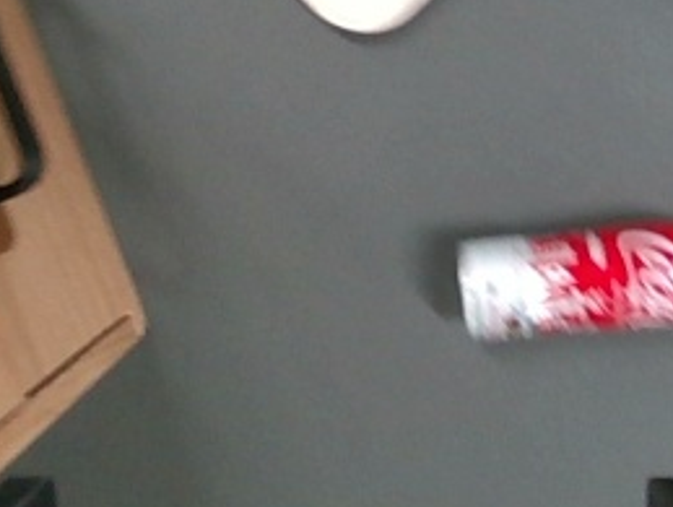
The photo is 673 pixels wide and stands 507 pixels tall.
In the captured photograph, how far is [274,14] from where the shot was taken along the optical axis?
55.5 cm

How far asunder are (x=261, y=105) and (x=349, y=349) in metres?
0.150

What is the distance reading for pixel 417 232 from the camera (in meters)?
0.572

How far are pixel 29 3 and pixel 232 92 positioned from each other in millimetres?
127

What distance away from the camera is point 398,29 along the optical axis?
1.797 ft

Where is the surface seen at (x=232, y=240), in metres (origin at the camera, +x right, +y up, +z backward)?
(-0.059, 0.009, -0.588)

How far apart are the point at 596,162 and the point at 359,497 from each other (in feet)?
0.795

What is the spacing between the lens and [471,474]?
59.9 centimetres

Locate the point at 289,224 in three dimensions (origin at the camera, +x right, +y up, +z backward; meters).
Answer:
(-0.026, 0.017, -0.581)

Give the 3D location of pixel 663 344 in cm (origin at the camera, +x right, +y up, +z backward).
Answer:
(18.7, -5.2, -56.7)

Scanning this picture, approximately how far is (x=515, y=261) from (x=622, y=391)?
4.43 inches

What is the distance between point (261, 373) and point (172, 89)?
17.3 cm

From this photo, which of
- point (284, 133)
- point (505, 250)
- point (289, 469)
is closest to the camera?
point (505, 250)

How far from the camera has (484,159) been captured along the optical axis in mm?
558

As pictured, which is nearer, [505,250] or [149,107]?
[505,250]

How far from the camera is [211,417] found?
61.4cm

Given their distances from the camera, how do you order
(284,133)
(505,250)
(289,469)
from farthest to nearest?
(289,469)
(284,133)
(505,250)

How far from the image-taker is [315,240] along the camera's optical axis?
581 mm

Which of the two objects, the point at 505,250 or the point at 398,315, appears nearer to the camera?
the point at 505,250

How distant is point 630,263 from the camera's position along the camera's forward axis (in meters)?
0.517

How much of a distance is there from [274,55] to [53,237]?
155mm

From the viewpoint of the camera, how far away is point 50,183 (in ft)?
1.753
